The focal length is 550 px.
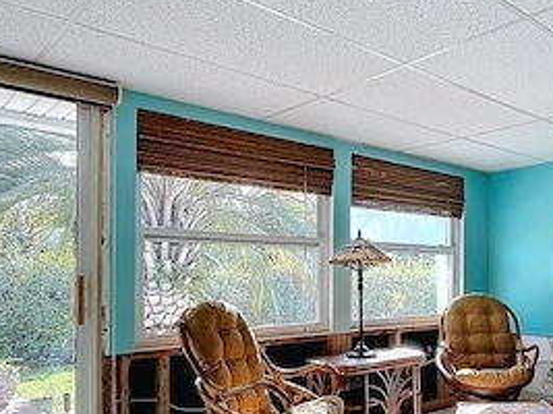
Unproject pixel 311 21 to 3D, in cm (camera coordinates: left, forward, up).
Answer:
(-19, 257, 80)

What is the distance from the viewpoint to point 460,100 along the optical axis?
11.5 ft

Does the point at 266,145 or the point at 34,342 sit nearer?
the point at 34,342

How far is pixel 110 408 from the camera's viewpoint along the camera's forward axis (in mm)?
3374

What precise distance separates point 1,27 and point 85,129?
760 millimetres

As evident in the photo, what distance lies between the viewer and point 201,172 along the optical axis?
391cm

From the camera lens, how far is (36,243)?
342cm

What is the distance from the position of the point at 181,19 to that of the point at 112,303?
1705mm

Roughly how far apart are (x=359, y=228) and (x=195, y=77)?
197 centimetres

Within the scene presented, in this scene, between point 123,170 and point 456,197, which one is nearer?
point 123,170

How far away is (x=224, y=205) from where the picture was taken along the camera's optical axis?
4.07 meters

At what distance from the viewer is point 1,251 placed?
332cm

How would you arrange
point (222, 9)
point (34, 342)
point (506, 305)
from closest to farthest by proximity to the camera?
point (222, 9) < point (34, 342) < point (506, 305)

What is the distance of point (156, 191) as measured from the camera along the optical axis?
151 inches

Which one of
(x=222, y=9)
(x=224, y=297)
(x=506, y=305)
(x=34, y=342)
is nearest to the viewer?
(x=222, y=9)

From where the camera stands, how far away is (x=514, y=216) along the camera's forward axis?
17.7 ft

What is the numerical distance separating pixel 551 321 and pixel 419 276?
4.52 feet

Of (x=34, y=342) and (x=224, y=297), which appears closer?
(x=34, y=342)

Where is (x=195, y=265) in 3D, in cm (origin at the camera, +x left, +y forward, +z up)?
(51, 391, -43)

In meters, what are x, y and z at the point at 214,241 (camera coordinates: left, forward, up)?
(0.39, 3.98, -0.26)

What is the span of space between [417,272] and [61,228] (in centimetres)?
314

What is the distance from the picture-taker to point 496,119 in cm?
383

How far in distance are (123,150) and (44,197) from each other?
20.1 inches
